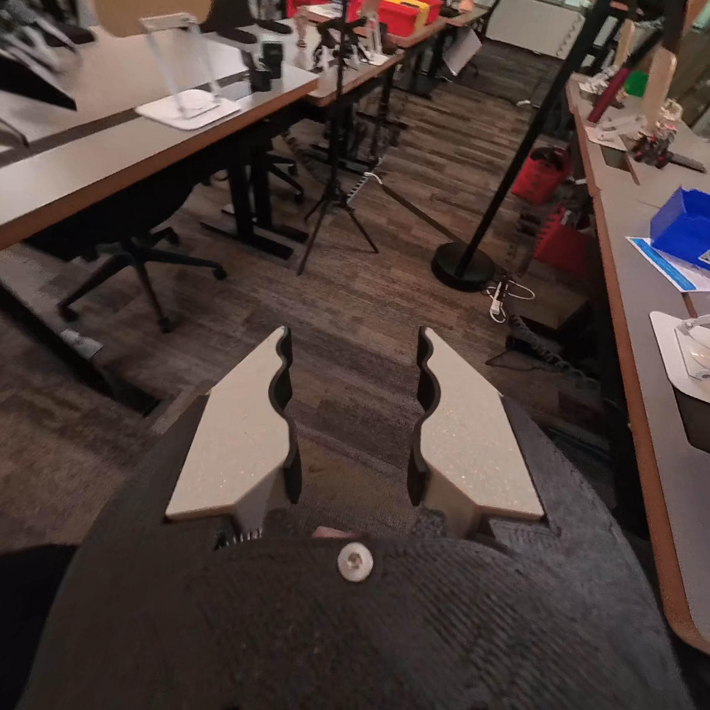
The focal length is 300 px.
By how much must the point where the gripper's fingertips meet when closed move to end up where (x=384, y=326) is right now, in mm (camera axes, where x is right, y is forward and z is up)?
(153, 1374, 132)

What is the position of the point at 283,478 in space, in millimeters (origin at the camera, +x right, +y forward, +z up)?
(-17, 71, -29)

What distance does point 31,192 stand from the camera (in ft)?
1.713

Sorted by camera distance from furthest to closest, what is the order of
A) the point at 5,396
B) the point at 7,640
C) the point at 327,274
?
the point at 327,274
the point at 5,396
the point at 7,640

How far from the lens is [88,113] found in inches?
27.68

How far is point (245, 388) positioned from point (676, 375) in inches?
31.58

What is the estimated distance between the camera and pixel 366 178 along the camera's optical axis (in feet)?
7.562

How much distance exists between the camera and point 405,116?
10.879 feet

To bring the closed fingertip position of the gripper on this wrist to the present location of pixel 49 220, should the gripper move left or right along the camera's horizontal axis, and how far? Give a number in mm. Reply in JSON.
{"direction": "left", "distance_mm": 535}

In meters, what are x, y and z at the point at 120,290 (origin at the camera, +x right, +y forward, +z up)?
(-1.111, 1.411, 0.304)

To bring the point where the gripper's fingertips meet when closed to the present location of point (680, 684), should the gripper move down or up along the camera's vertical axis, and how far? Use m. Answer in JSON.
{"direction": "down", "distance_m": 0.060}

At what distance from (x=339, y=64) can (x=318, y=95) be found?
0.427 ft

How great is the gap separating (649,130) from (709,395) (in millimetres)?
1342

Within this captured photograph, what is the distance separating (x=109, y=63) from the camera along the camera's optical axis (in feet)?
2.894

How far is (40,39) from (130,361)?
95.8 cm

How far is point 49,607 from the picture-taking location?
72.6 centimetres

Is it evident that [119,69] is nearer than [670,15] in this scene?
Yes

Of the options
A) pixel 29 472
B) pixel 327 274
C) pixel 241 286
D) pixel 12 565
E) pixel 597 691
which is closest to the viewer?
pixel 597 691

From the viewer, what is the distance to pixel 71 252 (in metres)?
0.667

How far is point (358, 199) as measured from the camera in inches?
86.03

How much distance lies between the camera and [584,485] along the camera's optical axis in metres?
0.066

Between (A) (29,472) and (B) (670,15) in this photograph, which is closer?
(A) (29,472)

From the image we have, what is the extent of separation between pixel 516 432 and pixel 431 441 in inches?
0.91

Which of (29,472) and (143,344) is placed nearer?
(29,472)

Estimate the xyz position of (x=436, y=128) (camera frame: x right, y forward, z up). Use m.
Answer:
(0.892, 3.259, 2.478)

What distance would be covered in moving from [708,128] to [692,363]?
768.6cm

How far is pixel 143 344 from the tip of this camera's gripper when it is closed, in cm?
143.9
